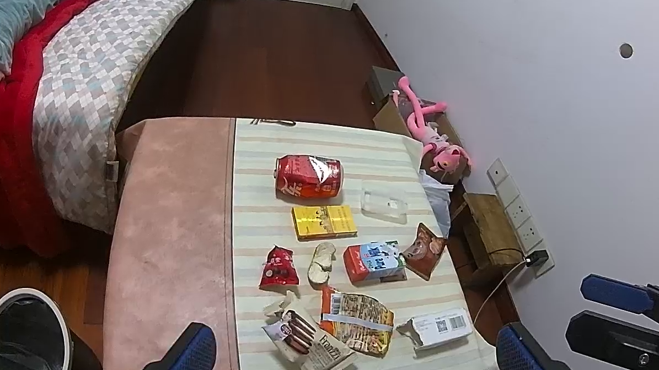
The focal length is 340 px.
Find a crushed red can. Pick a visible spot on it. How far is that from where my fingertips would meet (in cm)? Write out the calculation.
Where the fingertips would meet: at (355, 314), depth ≈ 13.1 cm
Crushed red can: at (307, 178), depth ≈ 54.7 cm
Forward = object depth − fingertip depth = 54.7 − 13.1 = 41.6 cm
Right of the fingertips ≈ -7.8 cm
Down from the fingertips ≈ -11.4 cm
Straight-line distance = √(forward² + right² + down²) = √(41.6² + (-7.8)² + (-11.4)²) = 43.8 cm
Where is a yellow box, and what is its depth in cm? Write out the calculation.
Location: (326, 222)
Edges: (293, 224), (352, 219)
Span in pixels = √((352 − 293)² + (224 − 219)²) = 59 px
Actual span ≈ 10.3 cm
Distance = focal length × actual span ÷ span in pixels = 340 × 10.3 ÷ 59 = 59.4 cm
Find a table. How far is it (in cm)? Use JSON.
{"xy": [171, 238], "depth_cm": 46.2}
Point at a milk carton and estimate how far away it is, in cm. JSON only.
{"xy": [373, 263], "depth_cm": 51.8}
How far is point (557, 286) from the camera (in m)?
0.93
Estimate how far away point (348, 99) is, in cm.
159.7
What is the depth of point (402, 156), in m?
0.74
